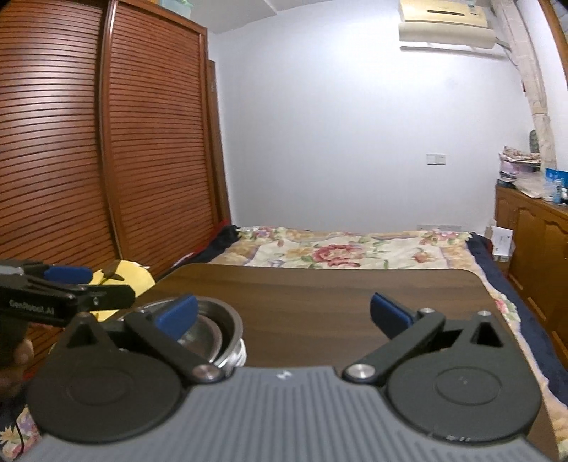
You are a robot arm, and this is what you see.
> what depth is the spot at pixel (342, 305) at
39.9 centimeters
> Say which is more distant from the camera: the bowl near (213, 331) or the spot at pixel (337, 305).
the spot at pixel (337, 305)
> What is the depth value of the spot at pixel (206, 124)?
137.6 centimeters
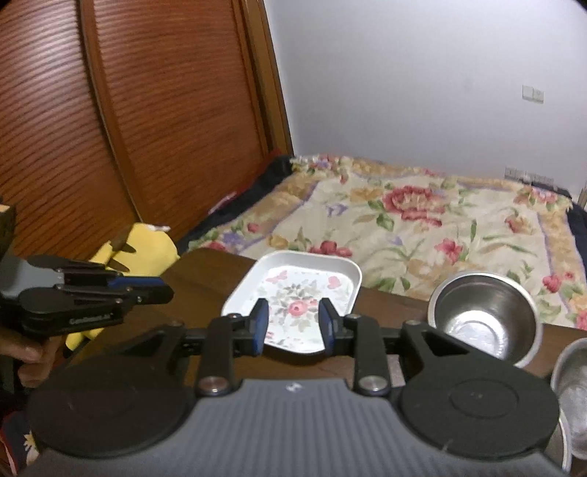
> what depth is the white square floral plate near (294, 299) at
32.5 centimeters
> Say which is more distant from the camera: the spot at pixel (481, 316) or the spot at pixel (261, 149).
the spot at pixel (261, 149)
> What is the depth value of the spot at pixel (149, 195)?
81.6 centimeters
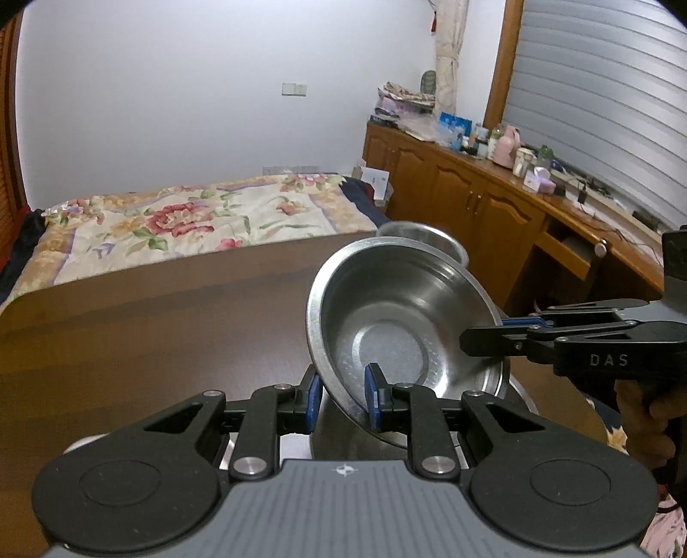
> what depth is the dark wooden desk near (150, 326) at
29.1 centimeters
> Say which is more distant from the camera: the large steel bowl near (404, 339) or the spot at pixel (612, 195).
the spot at pixel (612, 195)
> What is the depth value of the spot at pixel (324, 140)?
209.6 centimeters
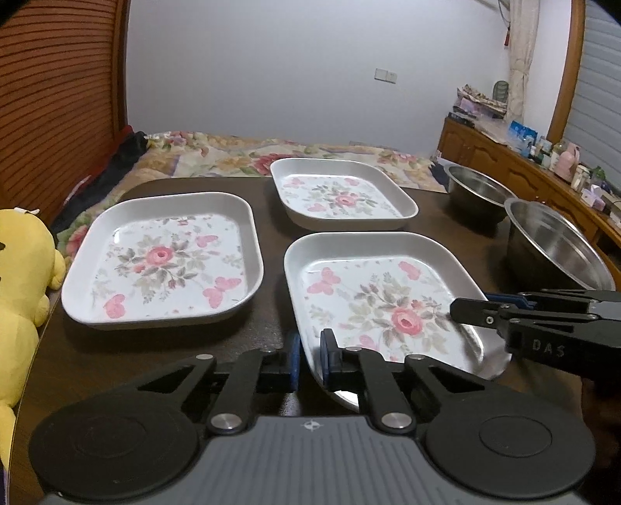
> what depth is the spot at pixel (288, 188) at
32.3 centimeters
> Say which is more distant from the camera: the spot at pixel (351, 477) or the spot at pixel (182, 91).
the spot at pixel (182, 91)
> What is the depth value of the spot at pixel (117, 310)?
16.6 centimeters
